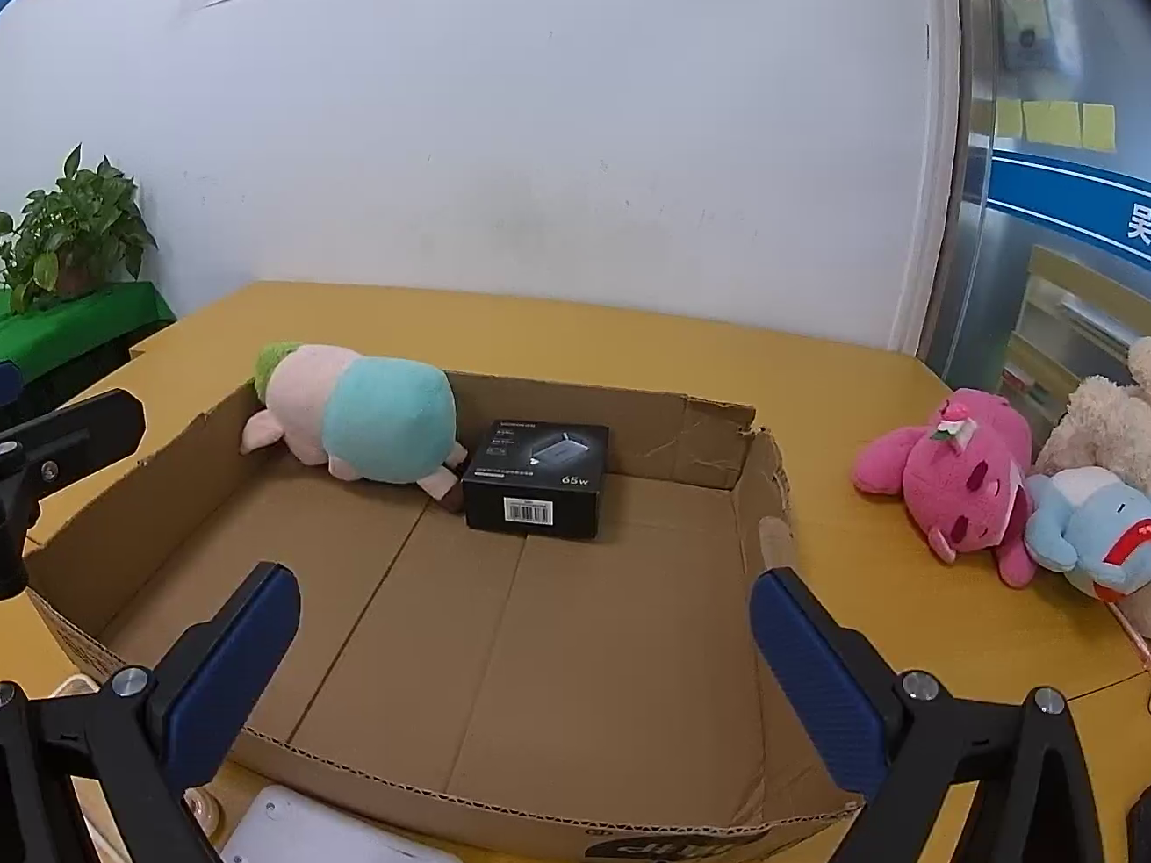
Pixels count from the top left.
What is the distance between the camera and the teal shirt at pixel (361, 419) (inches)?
roughly 15.2 inches
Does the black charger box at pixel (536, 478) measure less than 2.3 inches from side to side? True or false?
false
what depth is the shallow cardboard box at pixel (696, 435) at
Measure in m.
roughly 0.442 meters
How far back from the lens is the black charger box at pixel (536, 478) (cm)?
roughly 38.1 centimeters
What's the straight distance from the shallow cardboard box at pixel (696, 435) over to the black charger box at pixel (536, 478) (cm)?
roughly 15.4 centimeters
